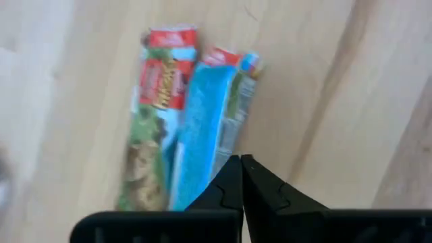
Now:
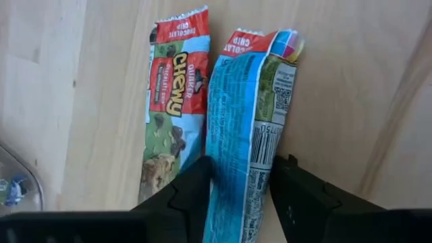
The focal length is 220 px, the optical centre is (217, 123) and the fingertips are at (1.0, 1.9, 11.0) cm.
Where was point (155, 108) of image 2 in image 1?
[144, 102]
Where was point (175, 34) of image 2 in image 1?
[167, 42]
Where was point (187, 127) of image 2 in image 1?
[170, 119]
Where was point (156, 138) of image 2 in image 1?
[141, 127]
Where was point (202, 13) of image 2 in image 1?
[192, 30]
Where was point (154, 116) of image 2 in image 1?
[140, 108]
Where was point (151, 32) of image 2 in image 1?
[144, 36]
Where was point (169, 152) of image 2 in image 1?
[151, 138]
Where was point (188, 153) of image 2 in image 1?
[170, 140]
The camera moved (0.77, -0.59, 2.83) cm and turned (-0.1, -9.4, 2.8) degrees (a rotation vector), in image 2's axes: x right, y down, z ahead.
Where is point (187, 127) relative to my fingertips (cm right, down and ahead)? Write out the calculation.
Same point in image 1: (170, 119)
Lens distortion: small
With the camera's turn undone = (170, 119) rotated by (0.1, 9.4, -2.8) degrees = (207, 120)
Disparity in x = 207 - 187 = 20 px
Pixels from centre = 207 - 217 = -10 px
Depth = (focal length × move right - pixels from centre × move ahead) / disparity = (220 × 0.77 - (-10) × 2.83) / 20 = (169.4 - (-28.3)) / 20 = 197.7 / 20 = 9.9 cm
Right of the camera = (x - centre x) × depth / focal length = (187 - 217) × 9.9 / 220 = -1.4 cm
Down from the camera = (y - centre y) × depth / focal length = (127 - 123) × 9.9 / 220 = 0.2 cm
From the fingertips = (right, down, depth) - fingertips = (-1.4, 0.2, 9.9) - (1.0, 1.9, 11.0) = (-2.4, -1.7, -1.1) cm
Between the fingers? no
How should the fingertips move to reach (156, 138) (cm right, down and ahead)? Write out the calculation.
Same point in image 1: (141, 127)
Lens distortion: small
With the camera's turn undone = (141, 127) rotated by (0.1, 9.4, -2.8) degrees = (180, 129)
Disparity in x = 180 - 156 = 24 px
Pixels from centre = 180 - 217 = -37 px
Depth = (focal length × move right - pixels from centre × move ahead) / disparity = (220 × 0.77 - (-37) × 2.83) / 24 = (169.4 - (-104.71)) / 24 = 274.11 / 24 = 11.4 cm
Right of the camera = (x - centre x) × depth / focal length = (156 - 217) × 11.4 / 220 = -3.2 cm
Down from the camera = (y - centre y) × depth / focal length = (138 - 123) × 11.4 / 220 = 0.8 cm
From the fingertips = (right, down, depth) - fingertips = (-3.2, 0.8, 11.4) - (1.0, 1.9, 11.0) = (-4.2, -1.1, 0.4) cm
Between the fingers? maybe
